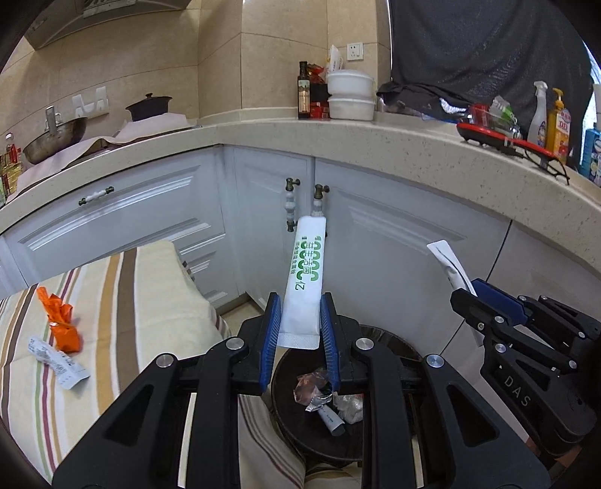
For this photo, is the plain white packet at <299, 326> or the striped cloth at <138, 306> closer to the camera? the plain white packet
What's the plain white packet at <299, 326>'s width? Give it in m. about 0.019 m
